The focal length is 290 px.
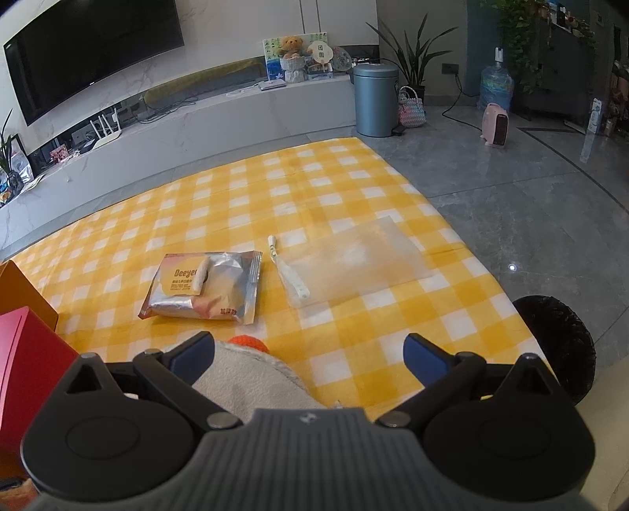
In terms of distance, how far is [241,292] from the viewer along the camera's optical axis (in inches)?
10.77

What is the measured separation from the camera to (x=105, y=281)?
1.080ft

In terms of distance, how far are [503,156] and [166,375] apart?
5.643 feet

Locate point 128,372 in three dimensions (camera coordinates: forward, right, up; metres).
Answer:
(0.078, -0.059, -0.035)

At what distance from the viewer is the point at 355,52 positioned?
148.7cm

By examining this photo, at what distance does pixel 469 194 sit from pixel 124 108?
6.320 ft

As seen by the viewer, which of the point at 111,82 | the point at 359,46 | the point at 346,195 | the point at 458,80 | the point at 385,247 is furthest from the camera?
the point at 458,80

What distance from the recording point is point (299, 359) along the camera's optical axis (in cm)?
23.7

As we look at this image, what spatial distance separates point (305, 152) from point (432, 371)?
0.470m

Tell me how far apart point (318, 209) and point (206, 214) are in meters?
0.160

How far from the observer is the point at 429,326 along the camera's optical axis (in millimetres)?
242

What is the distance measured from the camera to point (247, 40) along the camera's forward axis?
1.306 meters

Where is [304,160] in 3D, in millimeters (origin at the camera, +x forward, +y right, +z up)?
(475, -10, 175)

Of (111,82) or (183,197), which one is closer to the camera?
(183,197)

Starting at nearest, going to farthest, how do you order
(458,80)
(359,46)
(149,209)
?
1. (149,209)
2. (359,46)
3. (458,80)

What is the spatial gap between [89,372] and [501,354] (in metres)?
0.280

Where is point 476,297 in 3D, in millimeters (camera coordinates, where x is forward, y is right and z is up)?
(254, 162, -32)

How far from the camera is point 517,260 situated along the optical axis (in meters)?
0.794

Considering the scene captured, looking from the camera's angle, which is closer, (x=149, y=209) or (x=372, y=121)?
(x=149, y=209)

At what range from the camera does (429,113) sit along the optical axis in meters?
1.711

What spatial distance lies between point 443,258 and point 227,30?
1728 mm

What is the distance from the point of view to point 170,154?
143.6 cm

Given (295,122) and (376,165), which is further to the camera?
(295,122)
